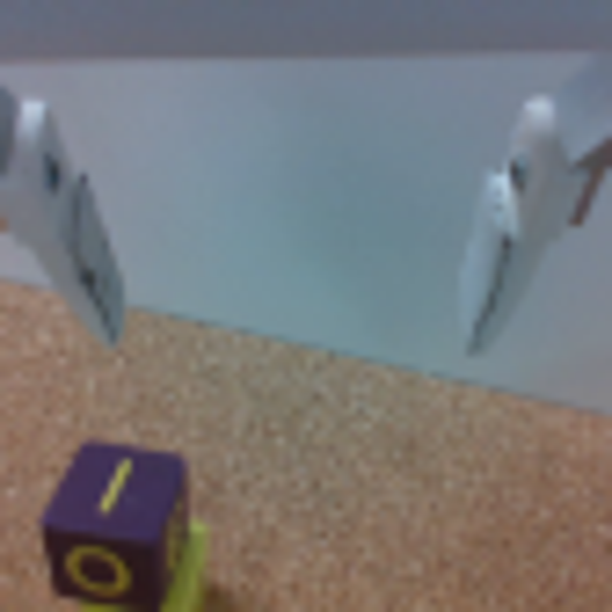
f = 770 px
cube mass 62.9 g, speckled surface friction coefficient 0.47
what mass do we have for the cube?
62.9 g
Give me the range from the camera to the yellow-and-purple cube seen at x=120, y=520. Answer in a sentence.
The picture puts the yellow-and-purple cube seen at x=120, y=520 at a depth of 22.5 cm.
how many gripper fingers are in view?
There are two gripper fingers in view.
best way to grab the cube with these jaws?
Center it, grip opposite side faces
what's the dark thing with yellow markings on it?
It's a purple cube with yellow symbols on its faces.
